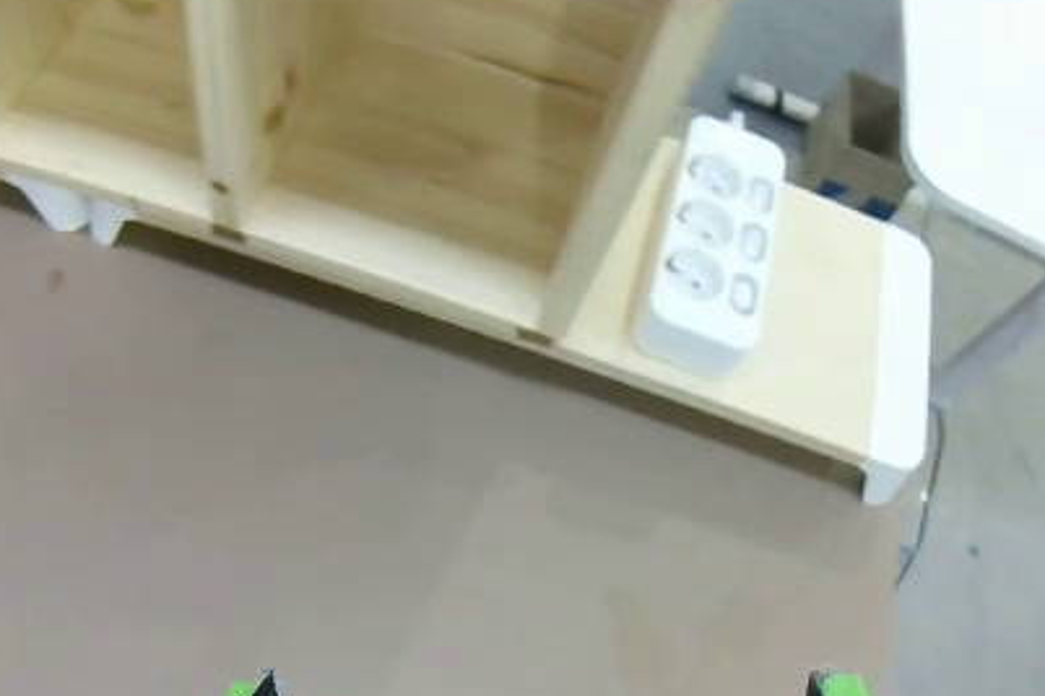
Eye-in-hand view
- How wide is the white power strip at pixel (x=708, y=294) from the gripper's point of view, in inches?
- approx. 2.8 inches
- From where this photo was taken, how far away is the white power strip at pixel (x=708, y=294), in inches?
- approx. 21.3 inches
